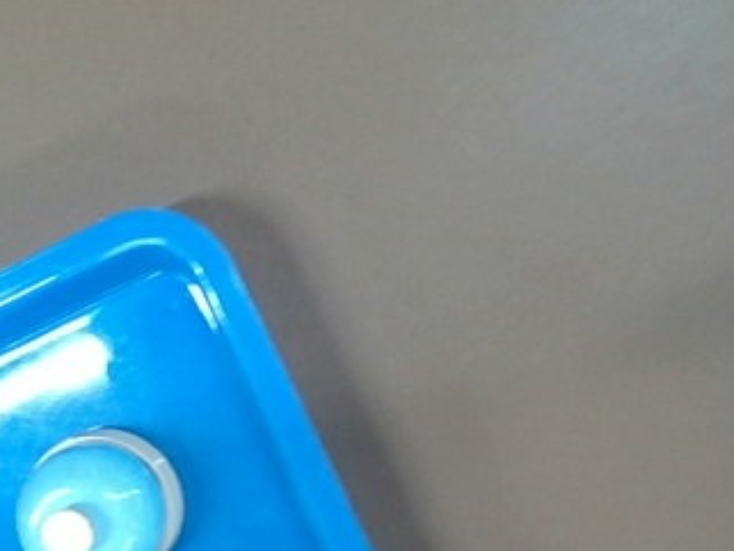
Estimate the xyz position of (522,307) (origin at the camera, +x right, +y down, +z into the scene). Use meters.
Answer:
(0.062, 0.013, 0.353)

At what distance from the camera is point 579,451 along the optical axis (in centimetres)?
35.3

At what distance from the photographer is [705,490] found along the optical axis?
34.8cm

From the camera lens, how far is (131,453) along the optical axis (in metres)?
0.354

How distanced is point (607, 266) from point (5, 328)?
242 mm

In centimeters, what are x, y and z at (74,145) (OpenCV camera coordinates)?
(-12.0, -5.3, 36.9)

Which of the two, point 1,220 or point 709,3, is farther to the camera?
point 1,220

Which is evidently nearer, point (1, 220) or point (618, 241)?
point (618, 241)

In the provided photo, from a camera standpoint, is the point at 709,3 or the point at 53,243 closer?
the point at 709,3

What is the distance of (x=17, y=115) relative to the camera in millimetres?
370

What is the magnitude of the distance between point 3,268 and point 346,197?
14.8cm

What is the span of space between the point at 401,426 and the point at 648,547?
0.112 m

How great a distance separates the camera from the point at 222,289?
332 mm

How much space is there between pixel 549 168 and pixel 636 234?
43mm

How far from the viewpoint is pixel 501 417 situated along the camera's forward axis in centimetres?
35.5

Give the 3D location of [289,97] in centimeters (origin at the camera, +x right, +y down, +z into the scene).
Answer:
(-3.1, -7.1, 35.8)

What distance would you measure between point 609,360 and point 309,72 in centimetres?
16.6

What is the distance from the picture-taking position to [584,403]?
352 mm

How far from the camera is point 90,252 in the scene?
0.335 m

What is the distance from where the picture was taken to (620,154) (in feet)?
1.135

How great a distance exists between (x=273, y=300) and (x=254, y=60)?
9.7 centimetres
